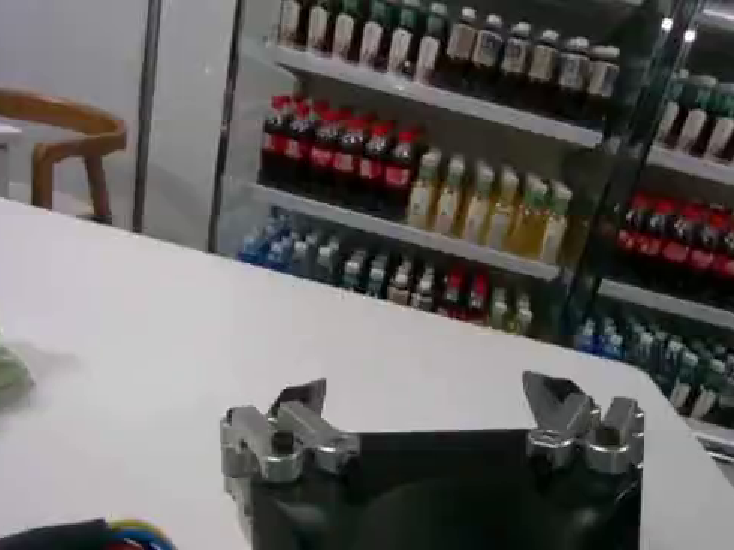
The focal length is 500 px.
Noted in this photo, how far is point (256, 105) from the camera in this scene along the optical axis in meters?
1.89

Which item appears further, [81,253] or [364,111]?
[364,111]

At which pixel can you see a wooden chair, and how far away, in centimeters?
(62, 151), 135.5 centimeters

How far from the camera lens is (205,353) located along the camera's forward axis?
1.451ft

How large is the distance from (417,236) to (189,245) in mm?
1196

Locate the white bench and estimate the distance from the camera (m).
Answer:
[186,344], 0.449 m

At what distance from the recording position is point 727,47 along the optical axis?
3.850 ft

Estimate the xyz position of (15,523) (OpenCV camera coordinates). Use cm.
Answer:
(-17.5, 12.5, 26.2)

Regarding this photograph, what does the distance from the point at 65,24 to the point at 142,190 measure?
65.3 cm

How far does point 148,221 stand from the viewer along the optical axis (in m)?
2.15

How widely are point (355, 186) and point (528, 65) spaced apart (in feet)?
1.78

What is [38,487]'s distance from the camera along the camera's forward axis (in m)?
0.28

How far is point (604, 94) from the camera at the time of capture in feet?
3.91

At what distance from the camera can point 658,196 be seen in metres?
1.26

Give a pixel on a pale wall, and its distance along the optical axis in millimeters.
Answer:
(36,45), 2036 millimeters

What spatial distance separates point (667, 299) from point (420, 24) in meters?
0.96

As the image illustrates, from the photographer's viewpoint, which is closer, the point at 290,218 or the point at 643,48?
the point at 643,48

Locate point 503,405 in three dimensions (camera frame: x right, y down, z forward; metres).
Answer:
(0.130, 0.124, 0.458)

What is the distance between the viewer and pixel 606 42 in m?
1.38

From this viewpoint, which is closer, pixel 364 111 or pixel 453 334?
pixel 453 334
